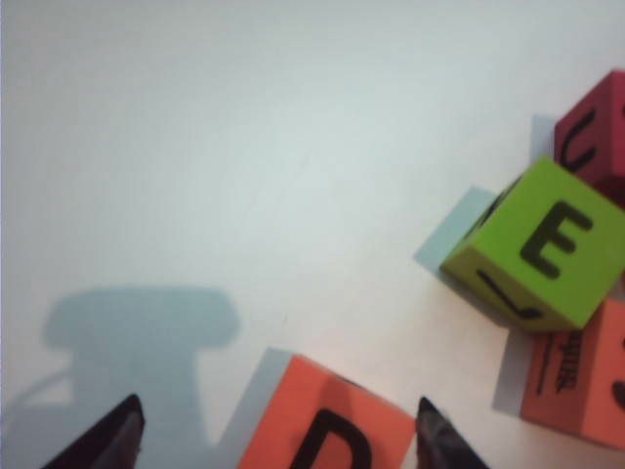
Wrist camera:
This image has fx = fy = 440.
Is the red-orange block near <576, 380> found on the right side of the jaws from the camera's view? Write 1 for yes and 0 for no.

1

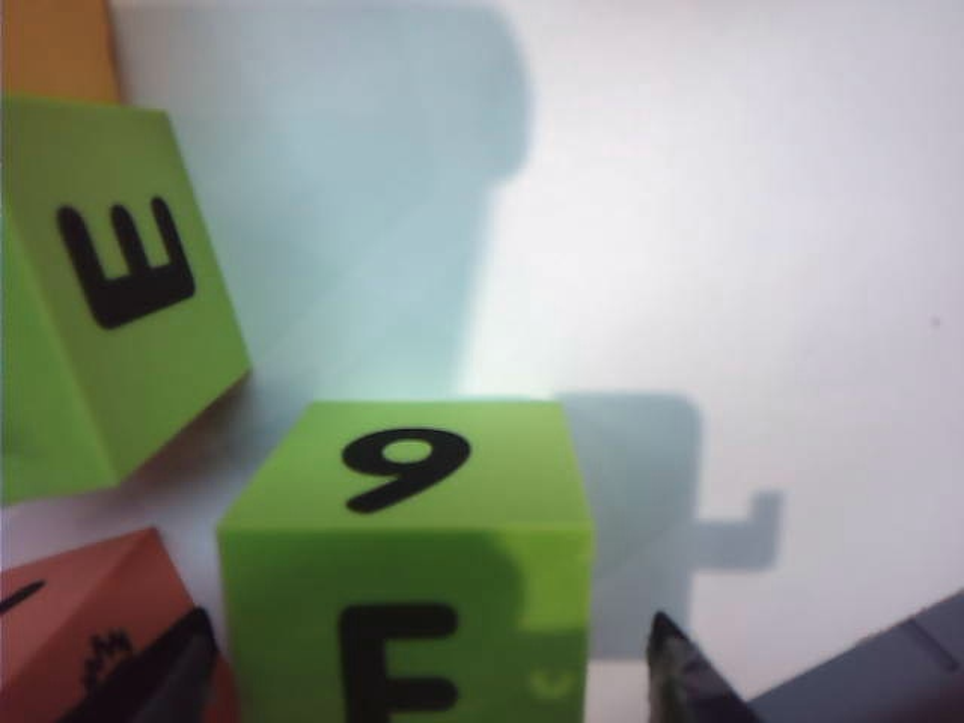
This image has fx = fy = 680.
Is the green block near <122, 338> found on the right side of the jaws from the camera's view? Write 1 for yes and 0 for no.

0

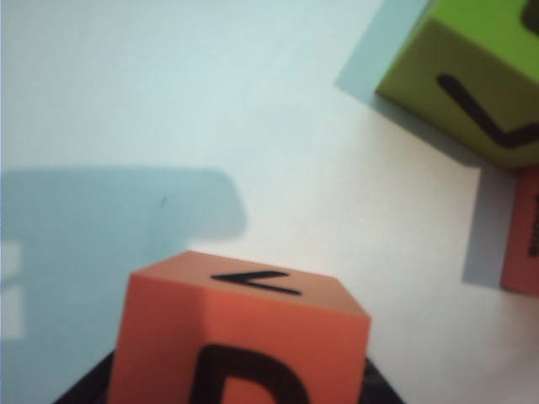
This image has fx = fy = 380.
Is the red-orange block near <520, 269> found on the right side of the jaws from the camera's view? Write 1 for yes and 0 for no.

1

